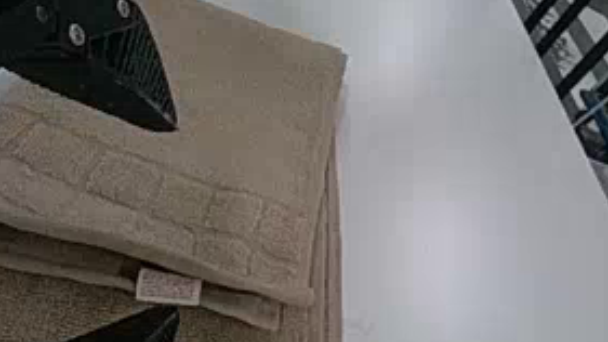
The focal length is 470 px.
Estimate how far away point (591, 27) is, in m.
3.779
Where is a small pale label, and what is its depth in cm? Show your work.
Position in the image: (163, 288)
Endpoints: (136, 284), (199, 291)
Size in pixels = √((199 - 136)² + (291 - 284)²) = 63 px
Physical size ≈ 2.8 cm
Distance = focal length · physical size / size in pixels = 470 · 2.8 / 63 = 20.9 cm
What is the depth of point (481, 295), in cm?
32.4
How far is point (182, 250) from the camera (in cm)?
22.4
